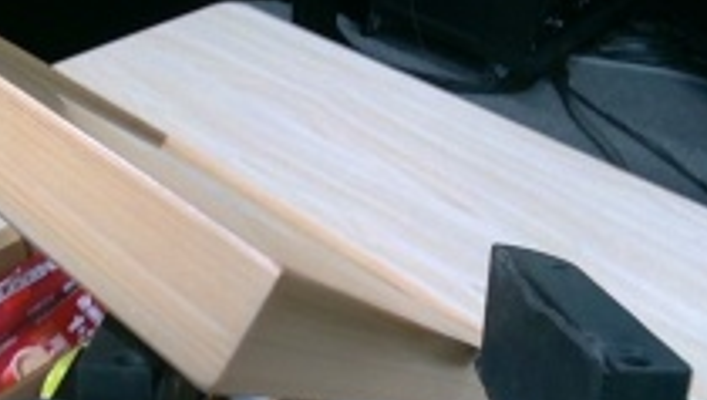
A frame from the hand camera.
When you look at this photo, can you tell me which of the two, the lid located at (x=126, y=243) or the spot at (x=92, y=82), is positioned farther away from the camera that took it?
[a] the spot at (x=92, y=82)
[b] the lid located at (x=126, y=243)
[a] the spot at (x=92, y=82)
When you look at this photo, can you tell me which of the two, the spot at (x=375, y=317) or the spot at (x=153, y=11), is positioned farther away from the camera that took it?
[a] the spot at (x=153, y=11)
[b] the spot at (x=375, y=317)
[a] the spot at (x=153, y=11)
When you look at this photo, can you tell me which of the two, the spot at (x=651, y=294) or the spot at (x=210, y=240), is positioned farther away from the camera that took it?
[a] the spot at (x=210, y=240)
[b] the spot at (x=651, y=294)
[b] the spot at (x=651, y=294)
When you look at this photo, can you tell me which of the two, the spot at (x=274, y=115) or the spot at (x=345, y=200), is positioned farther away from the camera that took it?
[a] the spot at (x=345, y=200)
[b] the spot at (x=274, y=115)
[b] the spot at (x=274, y=115)
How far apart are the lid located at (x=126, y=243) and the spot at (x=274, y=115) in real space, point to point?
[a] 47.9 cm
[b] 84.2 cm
[a] 47.9 cm
